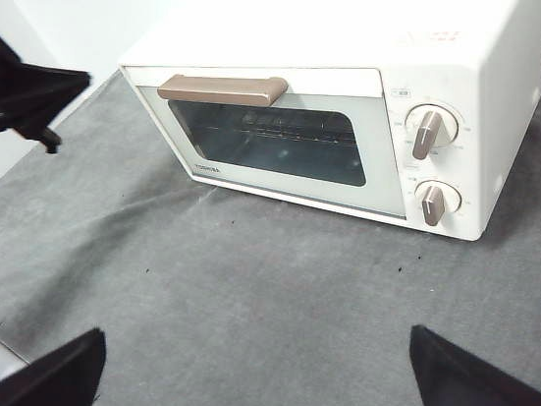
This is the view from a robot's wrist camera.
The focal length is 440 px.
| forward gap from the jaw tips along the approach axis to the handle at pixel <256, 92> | 26.5 cm. |
